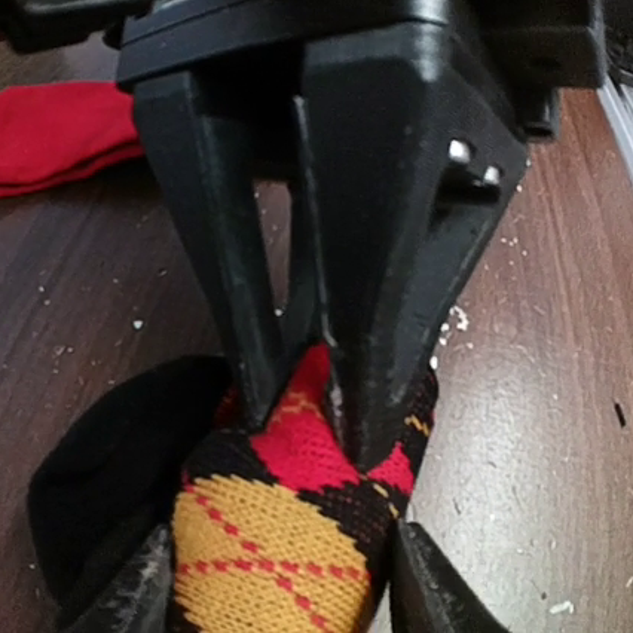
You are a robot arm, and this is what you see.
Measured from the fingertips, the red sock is 0.202 m away.
